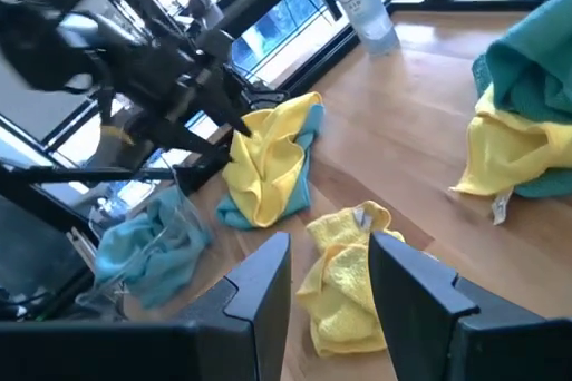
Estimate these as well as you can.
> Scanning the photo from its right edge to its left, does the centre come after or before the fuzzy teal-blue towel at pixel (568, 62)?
after
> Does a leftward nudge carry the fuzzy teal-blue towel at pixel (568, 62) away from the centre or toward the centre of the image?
toward the centre
